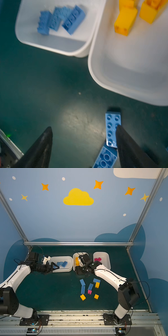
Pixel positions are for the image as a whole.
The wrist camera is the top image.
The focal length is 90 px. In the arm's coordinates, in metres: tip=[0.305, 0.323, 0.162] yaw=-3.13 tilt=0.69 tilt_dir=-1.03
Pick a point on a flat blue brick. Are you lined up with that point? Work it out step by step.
Flat blue brick: pixel (112, 125)
Going straight down, the gripper lands at: (103, 106)
Gap right in the picture ≈ 0.020 m
Gap up in the picture ≈ -0.031 m
Picture right, in the arm's axes = (cos(yaw), sin(yaw)) = (cos(-3.13), sin(-3.13)) = (-1.000, -0.012)
Picture up, in the arm's axes = (-sin(yaw), cos(yaw)) = (0.012, -1.000)
Move = gap right × picture right + gap up × picture up = 0.020 × (-1.000, -0.012) + (-0.031) × (0.012, -1.000) = (-0.020, 0.031) m
Target = tip + move = (0.305, 0.323) + (-0.020, 0.031) = (0.285, 0.354) m
Distance to move = √((-0.020)² + 0.031²) = 0.037 m
Lined up (within 0.02 m)? 0.037 ≥ 0.02, so no
